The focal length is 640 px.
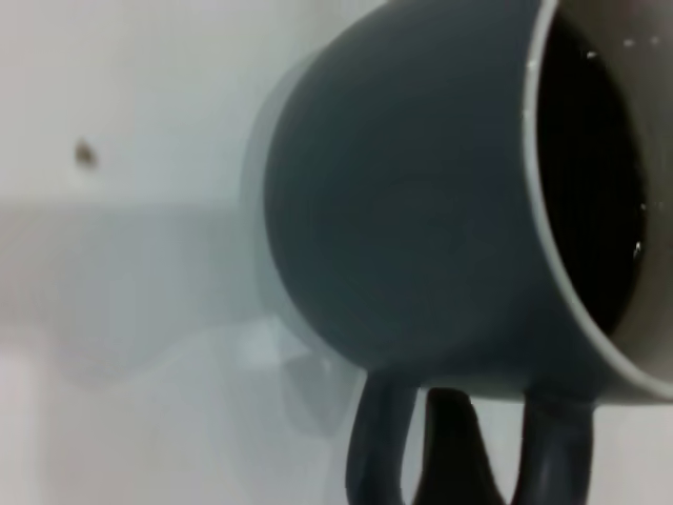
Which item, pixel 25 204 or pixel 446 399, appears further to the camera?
pixel 25 204

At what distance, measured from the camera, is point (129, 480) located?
0.153 m

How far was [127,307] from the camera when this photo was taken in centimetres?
15.3

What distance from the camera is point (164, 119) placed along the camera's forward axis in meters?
0.157

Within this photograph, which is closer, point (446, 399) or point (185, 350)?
point (446, 399)

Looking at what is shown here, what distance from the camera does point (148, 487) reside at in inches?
6.13

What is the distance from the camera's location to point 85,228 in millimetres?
148

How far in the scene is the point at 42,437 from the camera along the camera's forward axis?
0.472ft

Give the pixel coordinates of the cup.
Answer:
(421, 210)

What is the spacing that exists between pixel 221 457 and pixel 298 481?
0.080ft

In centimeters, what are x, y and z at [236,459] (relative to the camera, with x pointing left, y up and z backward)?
(2.5, -5.2, -16.7)

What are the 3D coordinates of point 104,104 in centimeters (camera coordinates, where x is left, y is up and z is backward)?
(5.3, 3.6, -15.0)

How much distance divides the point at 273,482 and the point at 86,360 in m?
0.060

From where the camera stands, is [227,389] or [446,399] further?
[227,389]

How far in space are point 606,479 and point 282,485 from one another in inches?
5.39

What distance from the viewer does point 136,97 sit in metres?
0.153

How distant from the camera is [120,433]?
15.2 cm

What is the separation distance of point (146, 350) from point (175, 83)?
0.066m
